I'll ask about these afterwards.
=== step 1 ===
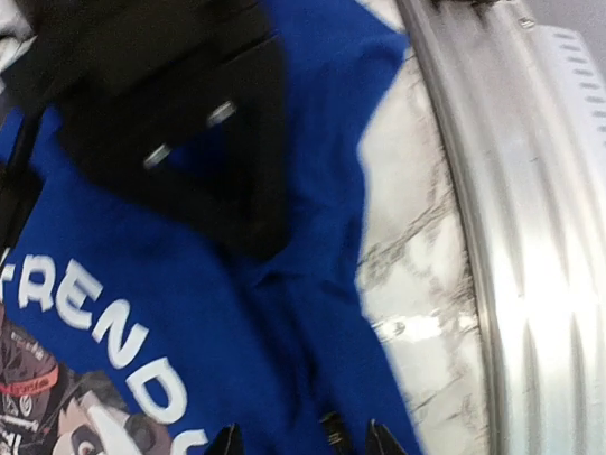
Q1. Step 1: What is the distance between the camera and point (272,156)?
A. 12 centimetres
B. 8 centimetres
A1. A

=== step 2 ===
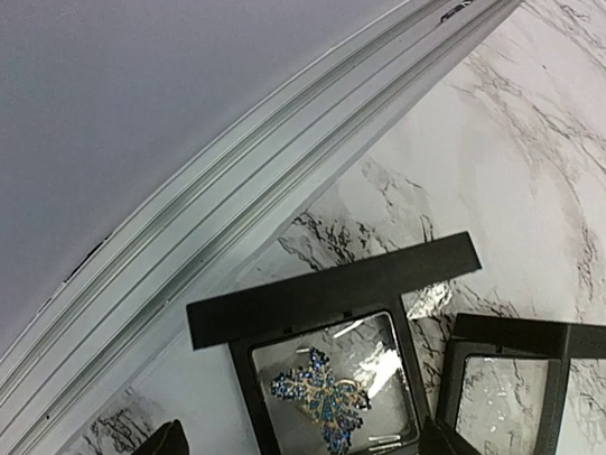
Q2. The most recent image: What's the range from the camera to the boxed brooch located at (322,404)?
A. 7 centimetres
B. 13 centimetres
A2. B

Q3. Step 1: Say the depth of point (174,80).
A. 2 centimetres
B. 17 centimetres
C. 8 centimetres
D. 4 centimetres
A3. C

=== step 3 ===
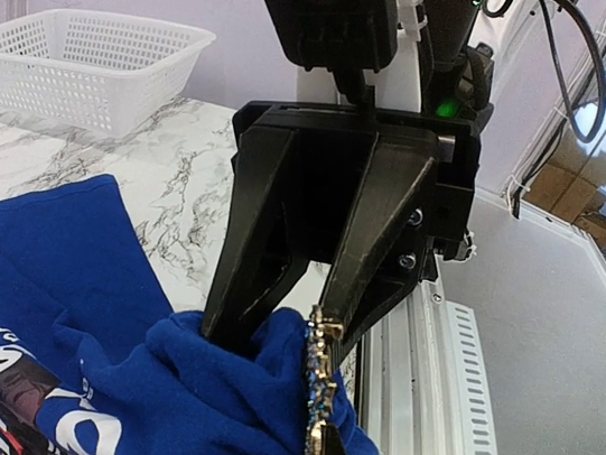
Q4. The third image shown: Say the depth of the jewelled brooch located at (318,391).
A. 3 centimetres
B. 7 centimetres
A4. B

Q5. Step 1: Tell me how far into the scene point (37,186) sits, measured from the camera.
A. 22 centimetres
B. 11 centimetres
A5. B

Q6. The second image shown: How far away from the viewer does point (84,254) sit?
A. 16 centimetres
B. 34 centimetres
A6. A

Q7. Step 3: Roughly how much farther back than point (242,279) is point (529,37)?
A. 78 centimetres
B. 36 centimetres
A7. B

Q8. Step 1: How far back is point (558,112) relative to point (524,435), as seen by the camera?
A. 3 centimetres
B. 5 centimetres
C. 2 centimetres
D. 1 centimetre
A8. B

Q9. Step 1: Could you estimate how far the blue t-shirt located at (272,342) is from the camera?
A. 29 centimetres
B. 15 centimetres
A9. B

